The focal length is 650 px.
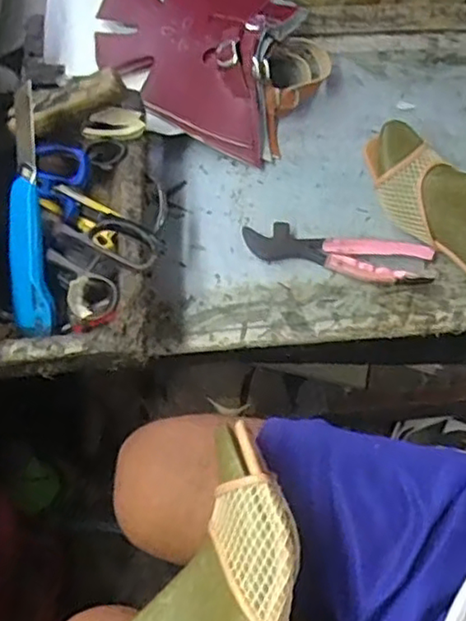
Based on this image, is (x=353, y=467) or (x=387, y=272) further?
(x=387, y=272)

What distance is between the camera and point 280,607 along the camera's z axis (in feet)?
1.33

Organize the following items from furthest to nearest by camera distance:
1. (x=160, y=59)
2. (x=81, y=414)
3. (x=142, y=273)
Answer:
(x=81, y=414) > (x=160, y=59) > (x=142, y=273)

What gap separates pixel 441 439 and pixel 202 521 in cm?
69.4

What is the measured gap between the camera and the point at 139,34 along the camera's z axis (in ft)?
2.47

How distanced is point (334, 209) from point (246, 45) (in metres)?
0.21

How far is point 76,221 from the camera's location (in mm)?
642

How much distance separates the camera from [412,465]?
510mm

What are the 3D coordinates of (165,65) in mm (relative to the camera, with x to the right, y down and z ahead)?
(-77, -279, 736)

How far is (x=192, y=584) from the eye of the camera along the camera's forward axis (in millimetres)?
444

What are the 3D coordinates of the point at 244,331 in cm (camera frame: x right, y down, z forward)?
(1.2, 2.1, 64.4)

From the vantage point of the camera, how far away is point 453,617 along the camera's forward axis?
0.45 meters

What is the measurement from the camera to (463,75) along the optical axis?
32.43 inches

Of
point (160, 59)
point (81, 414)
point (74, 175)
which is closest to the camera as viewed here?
point (74, 175)

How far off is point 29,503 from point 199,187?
405 millimetres

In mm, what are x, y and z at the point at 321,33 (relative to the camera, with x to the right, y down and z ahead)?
(119, -375, 858)

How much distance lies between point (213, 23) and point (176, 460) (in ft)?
1.66

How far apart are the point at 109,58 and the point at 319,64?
0.26 m

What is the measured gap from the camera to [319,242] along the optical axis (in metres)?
0.68

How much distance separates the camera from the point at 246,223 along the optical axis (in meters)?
0.71

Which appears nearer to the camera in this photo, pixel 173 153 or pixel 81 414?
pixel 173 153

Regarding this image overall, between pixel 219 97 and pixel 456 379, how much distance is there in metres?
0.53

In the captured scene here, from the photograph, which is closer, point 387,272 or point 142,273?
point 142,273
